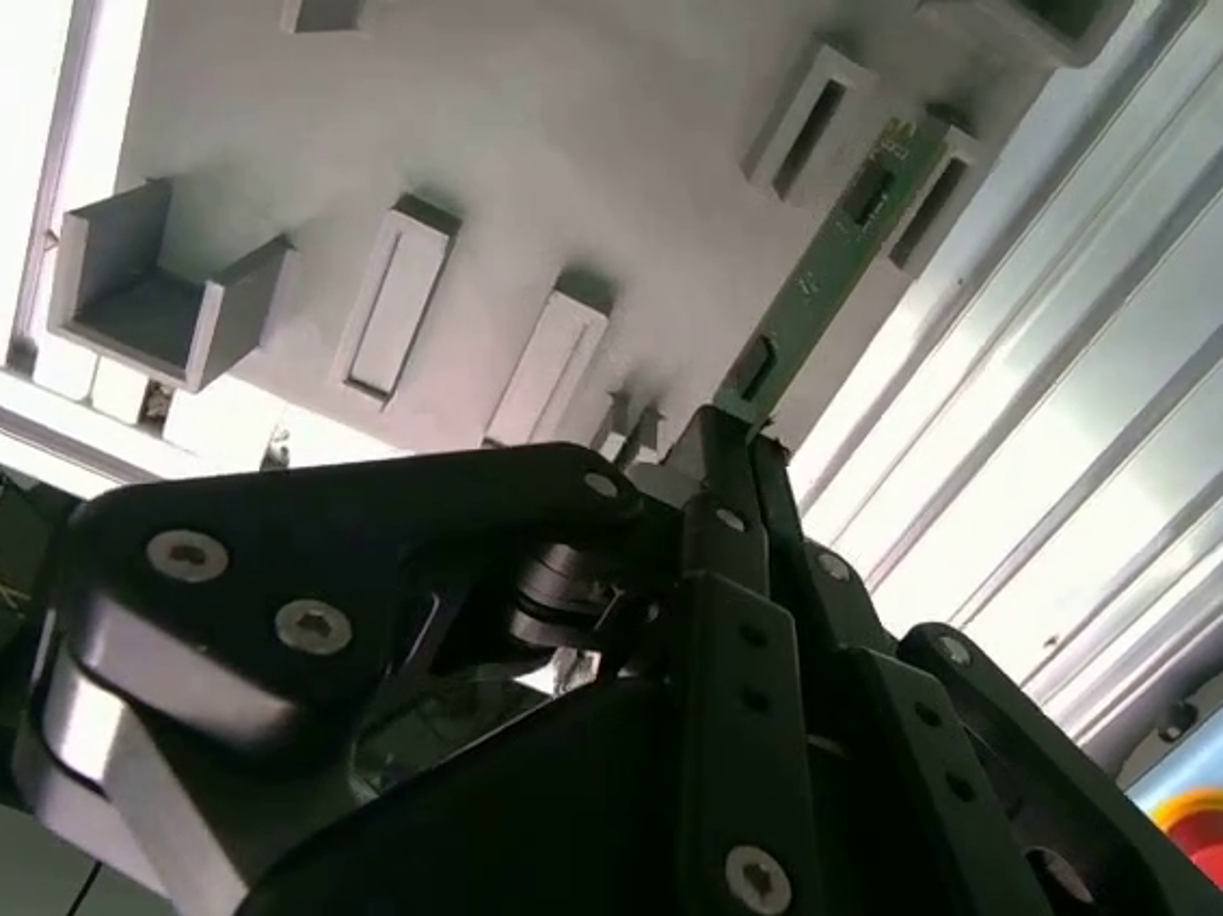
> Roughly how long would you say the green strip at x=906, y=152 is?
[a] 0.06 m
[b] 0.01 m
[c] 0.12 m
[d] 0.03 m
a
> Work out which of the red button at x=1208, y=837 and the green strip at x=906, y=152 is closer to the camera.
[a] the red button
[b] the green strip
b
